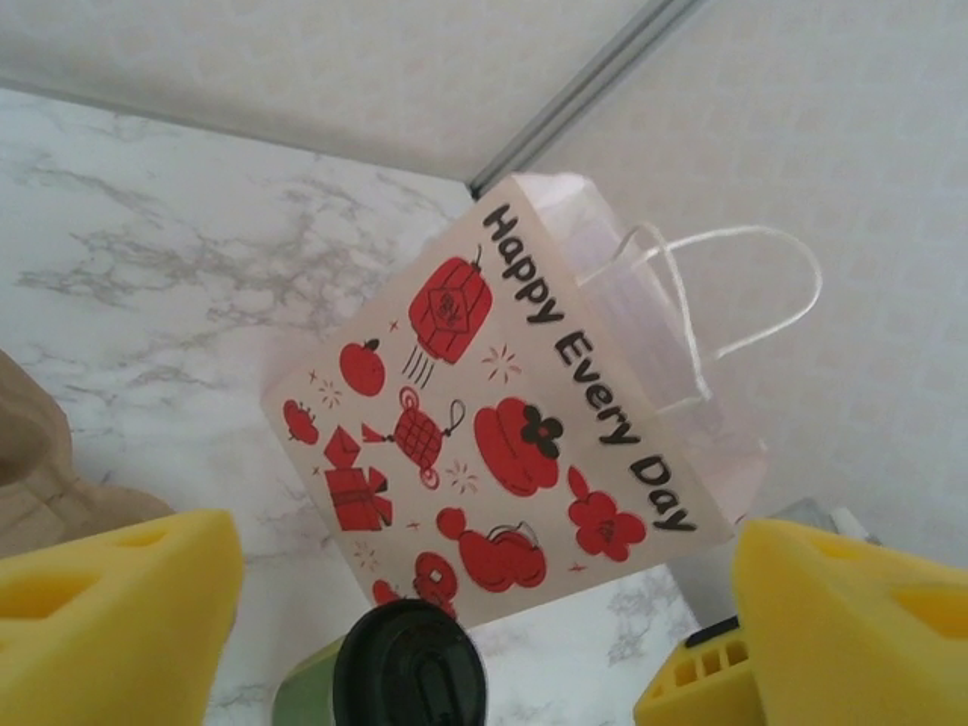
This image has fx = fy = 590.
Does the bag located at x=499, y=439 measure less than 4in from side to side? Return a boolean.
False

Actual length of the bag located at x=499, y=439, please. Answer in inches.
The object referred to as the bag located at x=499, y=439 is roughly 11.4in long.

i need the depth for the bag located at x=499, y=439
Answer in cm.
Along the camera's viewing axis, the bag located at x=499, y=439 is 33.0cm out.

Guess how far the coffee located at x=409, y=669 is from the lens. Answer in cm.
From the viewpoint of this photo, the coffee located at x=409, y=669 is 28.7cm away.

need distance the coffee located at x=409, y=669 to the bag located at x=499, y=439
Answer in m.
Straight-line distance, the coffee located at x=409, y=669 to the bag located at x=499, y=439: 0.124m.

